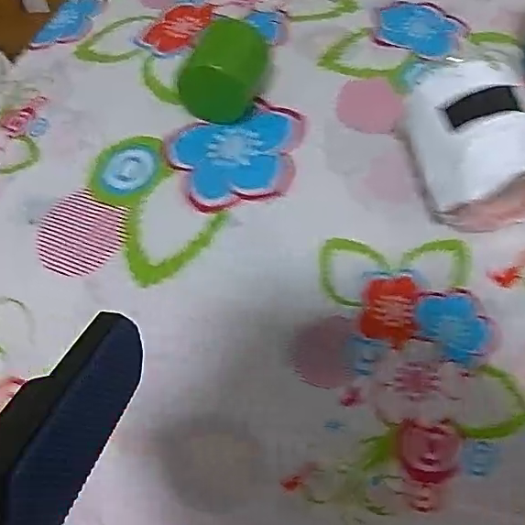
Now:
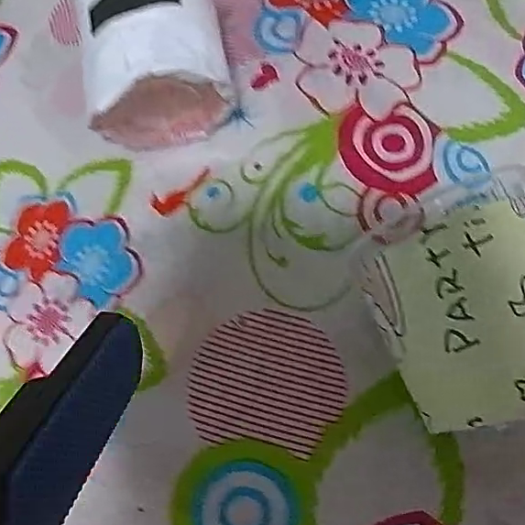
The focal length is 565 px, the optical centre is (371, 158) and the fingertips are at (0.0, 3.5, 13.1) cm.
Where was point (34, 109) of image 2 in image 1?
[348, 191]
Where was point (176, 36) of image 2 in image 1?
out of view
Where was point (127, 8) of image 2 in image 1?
[489, 112]
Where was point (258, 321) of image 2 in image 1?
out of view
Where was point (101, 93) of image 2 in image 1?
[473, 184]
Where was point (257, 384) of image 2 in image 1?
out of view
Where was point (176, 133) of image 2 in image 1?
[500, 219]
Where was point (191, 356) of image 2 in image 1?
out of view
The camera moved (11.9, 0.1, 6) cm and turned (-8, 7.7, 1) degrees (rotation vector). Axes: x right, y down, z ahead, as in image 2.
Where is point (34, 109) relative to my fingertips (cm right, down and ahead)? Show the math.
Match in image 1: (348, 191)
Lens distortion: too large to triangulate
Estimated depth ≈ 25.2 cm
Right of the camera ≈ -17.3 cm
Down from the camera ≈ -2.5 cm
Offset = (right, down, depth) - fingertips = (-17.3, -2.5, 25.2) - (0.0, 3.5, 13.1) = (-17.3, -6.0, 12.1) cm
If I closed now, would that point be between the fingertips? no
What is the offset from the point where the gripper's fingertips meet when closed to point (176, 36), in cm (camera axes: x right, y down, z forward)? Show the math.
Match in image 1: out of view, so can't triangulate
Estimated depth ≈ 21.2 cm
Right of the camera ≈ -7.8 cm
Down from the camera ≈ -4.9 cm
Offset = (right, down, depth) - fingertips = (-7.8, -4.9, 21.2) - (0.0, 3.5, 13.1) = (-7.8, -8.4, 8.1) cm
If I closed now, would that point be between the fingertips? no
